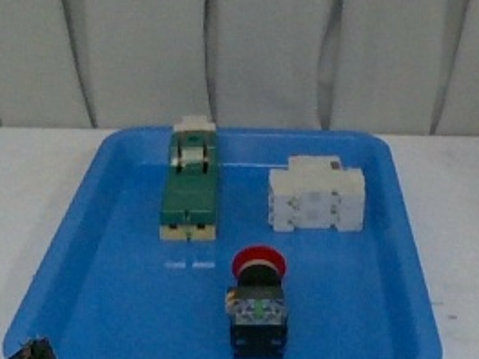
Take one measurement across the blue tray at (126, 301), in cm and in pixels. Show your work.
Real span ~ 26.1 cm
Opposite edges: (46, 255), (420, 264)
Span in pixels = sqrt((420 - 46)**2 + (264 - 255)**2) = 374 px
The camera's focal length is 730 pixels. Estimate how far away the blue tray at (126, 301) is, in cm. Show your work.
Distance = focal length * real span / span in pixels = 730 * 26.1 / 374 = 50.9 cm
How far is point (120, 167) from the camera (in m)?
0.661
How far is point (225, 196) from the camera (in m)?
0.638
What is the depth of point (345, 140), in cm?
68.1
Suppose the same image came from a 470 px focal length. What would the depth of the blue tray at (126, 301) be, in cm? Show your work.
Distance = focal length * real span / span in pixels = 470 * 26.1 / 374 = 32.8 cm
